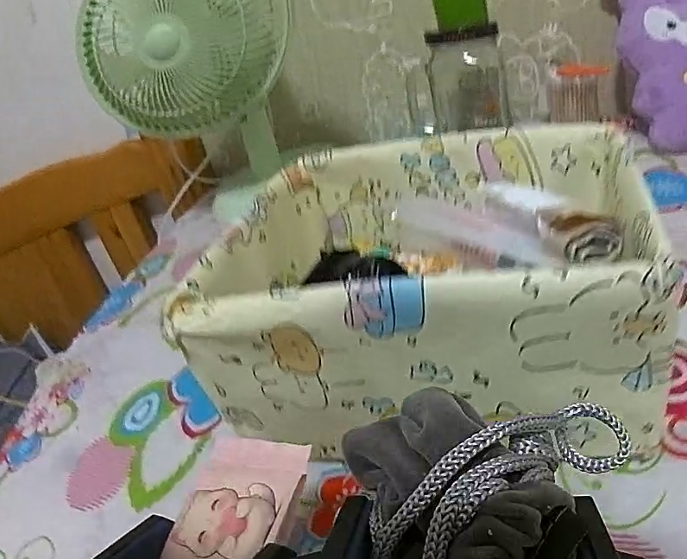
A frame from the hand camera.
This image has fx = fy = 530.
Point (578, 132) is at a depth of 26.2 cm.
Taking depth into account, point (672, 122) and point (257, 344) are 45.4 cm apart.
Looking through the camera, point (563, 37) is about 55.1 cm away.
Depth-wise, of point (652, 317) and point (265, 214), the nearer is point (652, 317).
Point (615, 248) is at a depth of 20.0 cm.
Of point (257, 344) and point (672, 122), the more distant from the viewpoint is point (672, 122).
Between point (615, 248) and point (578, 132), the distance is 9.3 cm.
